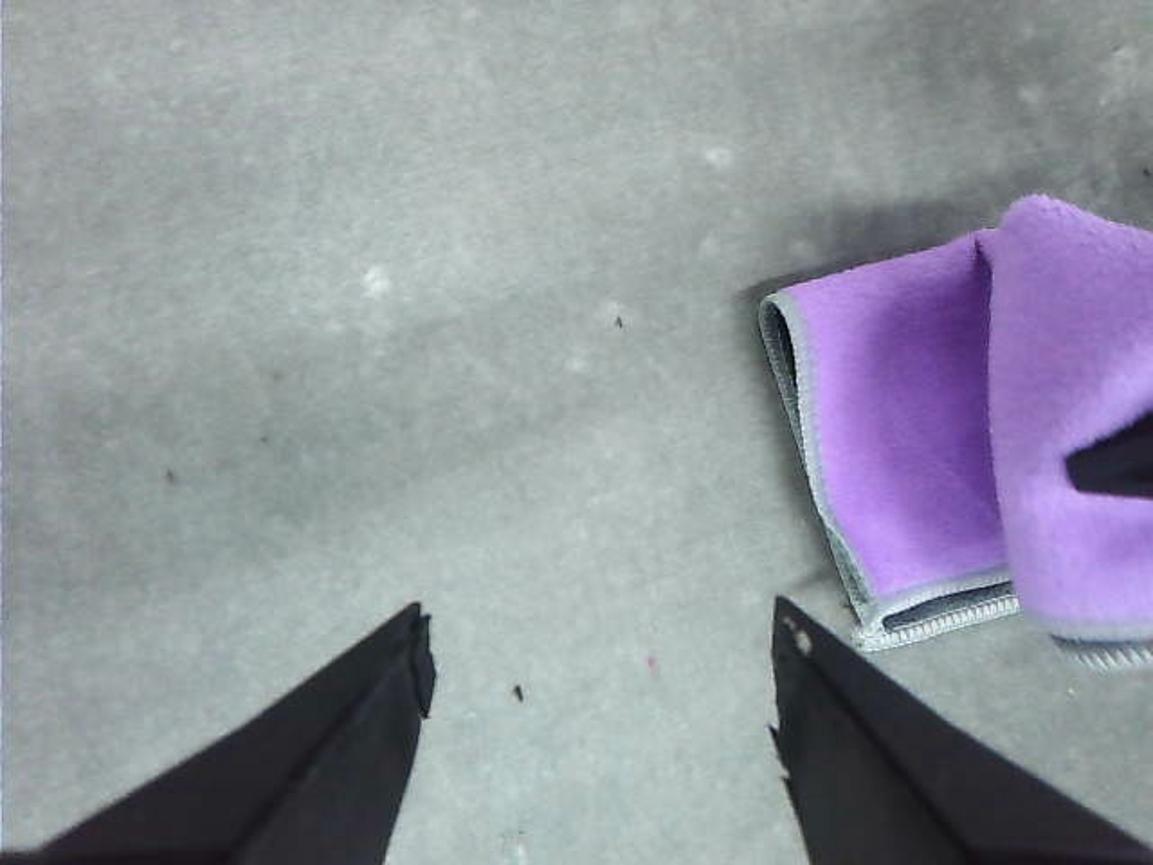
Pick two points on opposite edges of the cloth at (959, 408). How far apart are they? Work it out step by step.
Physical size ≈ 13.3 cm
Opposite edges: (956, 240), (964, 624)
Size in the image = √((964 − 956)² + (624 − 240)²) = 384 px
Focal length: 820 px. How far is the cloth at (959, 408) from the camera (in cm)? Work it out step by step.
Distance from the camera = focal length × physical size / size in the image = 820 × 13.3 / 384 = 28.4 cm
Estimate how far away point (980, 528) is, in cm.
27.6
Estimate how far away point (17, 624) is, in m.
0.240
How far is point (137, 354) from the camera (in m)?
0.255
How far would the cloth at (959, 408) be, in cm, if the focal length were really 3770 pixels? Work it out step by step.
Distance from the camera = focal length × physical size / size in the image = 3770 × 13.3 / 384 = 130.6 cm
